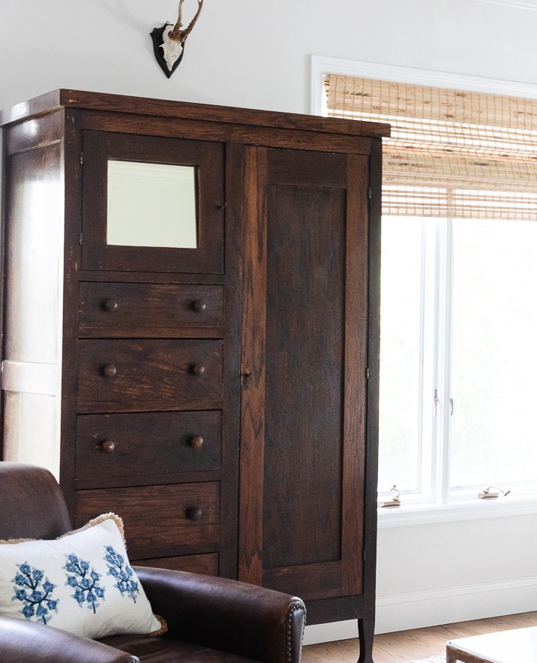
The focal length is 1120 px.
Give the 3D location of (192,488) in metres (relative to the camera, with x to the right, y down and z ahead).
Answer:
(-0.23, 0.47, 3.33)

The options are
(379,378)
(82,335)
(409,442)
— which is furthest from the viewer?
(409,442)

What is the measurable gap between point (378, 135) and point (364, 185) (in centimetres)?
17

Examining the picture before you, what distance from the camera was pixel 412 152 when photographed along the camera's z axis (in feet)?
14.1

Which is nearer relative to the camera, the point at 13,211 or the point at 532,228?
the point at 13,211

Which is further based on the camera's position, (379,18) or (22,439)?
(379,18)

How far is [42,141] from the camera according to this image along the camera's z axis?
3.30 metres

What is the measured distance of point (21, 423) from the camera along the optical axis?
3.40 meters

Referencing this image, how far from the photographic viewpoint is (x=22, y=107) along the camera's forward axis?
3.39m

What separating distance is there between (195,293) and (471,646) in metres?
1.41

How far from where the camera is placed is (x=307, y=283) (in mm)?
3543

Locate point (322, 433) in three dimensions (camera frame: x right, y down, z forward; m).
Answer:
(0.17, 0.33, 3.57)

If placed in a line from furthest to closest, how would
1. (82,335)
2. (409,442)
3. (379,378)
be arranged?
(409,442) > (379,378) > (82,335)

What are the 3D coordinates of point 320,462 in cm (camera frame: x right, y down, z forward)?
(17, 42, 357)

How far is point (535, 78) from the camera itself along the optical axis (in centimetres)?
461

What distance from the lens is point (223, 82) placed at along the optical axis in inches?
155

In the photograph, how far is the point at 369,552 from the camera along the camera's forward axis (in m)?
3.67

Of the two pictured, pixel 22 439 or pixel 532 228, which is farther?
pixel 532 228

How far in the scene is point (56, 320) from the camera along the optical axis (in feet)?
10.4

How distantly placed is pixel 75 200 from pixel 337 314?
935mm

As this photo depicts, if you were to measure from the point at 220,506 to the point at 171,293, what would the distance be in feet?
2.17

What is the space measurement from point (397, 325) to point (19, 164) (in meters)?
1.61

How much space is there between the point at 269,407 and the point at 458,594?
147 centimetres
